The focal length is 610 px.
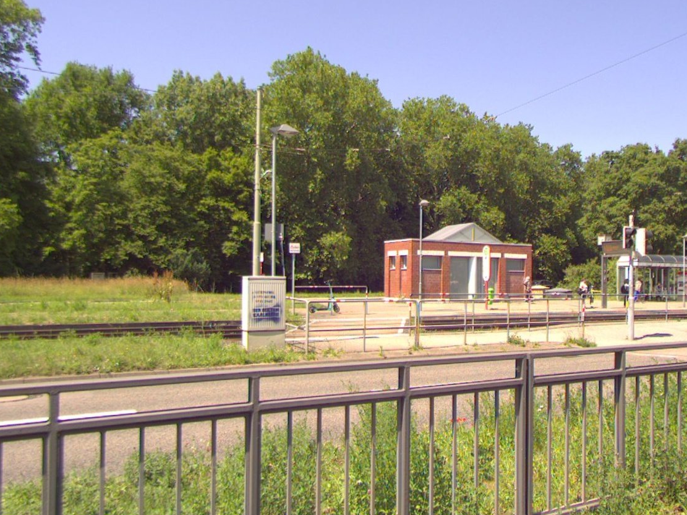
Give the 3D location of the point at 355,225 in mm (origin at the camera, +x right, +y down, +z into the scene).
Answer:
(1340, -3220, 65453)

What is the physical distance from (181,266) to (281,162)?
42.2 ft

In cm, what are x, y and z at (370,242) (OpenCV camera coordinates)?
(273, -148, 6089)

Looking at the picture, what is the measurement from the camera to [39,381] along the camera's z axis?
30.9ft

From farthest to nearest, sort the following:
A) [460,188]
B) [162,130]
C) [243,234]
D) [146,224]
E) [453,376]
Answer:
[460,188] > [162,130] > [243,234] > [146,224] > [453,376]

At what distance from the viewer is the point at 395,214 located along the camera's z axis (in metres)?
73.9

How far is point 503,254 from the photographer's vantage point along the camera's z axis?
35270 mm

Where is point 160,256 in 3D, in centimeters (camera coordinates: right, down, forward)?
(-1391, -1, 4832)

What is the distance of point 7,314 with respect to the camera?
17892 millimetres

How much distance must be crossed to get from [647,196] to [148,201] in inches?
1840

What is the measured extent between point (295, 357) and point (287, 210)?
4415 centimetres

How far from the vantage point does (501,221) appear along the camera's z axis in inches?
2974

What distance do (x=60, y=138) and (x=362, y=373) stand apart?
63.7 m

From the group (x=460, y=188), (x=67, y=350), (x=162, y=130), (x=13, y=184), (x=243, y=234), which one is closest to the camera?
(x=67, y=350)

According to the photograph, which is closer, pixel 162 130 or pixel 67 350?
pixel 67 350

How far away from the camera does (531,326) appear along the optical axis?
16729 mm

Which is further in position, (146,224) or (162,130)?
(162,130)

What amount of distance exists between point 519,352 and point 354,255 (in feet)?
155

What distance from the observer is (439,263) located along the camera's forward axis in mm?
33199

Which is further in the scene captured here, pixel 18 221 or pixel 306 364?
pixel 18 221

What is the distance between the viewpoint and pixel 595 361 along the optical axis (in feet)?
36.0

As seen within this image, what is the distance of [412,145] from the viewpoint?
218 ft

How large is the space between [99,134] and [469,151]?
1609 inches
